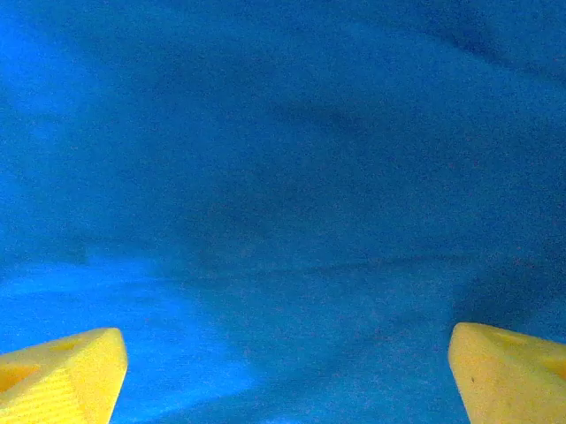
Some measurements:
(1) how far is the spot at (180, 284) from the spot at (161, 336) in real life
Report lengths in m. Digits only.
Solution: 0.024
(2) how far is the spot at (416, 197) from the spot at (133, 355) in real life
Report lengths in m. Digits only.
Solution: 0.111
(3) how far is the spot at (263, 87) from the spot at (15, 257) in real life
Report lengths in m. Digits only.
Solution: 0.101
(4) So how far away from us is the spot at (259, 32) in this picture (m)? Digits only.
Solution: 0.081
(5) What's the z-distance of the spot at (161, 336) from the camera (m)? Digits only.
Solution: 0.119
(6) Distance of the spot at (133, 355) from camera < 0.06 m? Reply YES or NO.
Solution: NO
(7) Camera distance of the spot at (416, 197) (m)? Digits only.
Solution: 0.090
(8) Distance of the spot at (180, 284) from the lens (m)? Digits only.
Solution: 0.110
